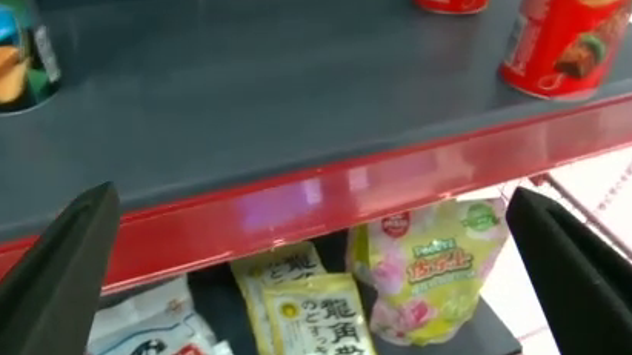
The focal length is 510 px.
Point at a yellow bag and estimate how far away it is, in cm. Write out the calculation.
Location: (322, 340)
Edges: (278, 352), (370, 335)
Span in the image = √((370 − 278)² + (352 − 335)²) = 94 px
True span ≈ 12.4 cm
Distance = focal length × true span ÷ span in the image = 510 × 12.4 ÷ 94 = 67.3 cm
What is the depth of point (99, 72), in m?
0.371
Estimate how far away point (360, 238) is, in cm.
64.0
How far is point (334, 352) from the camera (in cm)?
64.5
